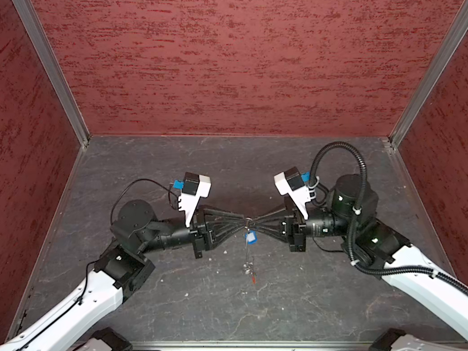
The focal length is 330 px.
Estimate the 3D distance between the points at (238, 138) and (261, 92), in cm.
21.0
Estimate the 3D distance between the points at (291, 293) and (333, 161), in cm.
52.3
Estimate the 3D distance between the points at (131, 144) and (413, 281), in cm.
99.8
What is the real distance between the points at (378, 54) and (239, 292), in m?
0.821
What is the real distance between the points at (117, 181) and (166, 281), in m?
0.404
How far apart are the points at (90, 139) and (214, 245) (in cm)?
85.1
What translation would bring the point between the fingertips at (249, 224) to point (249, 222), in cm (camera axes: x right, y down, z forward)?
0.1, -0.5, -0.6
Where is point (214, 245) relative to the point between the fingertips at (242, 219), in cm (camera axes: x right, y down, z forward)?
-5.2, 4.5, -1.8
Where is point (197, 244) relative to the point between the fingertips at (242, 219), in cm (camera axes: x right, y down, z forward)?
-8.1, 3.5, -5.1
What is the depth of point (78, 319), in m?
0.480
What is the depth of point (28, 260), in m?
0.940
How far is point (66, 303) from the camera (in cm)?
49.0
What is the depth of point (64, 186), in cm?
114.8
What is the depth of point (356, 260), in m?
0.552
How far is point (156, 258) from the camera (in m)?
0.932
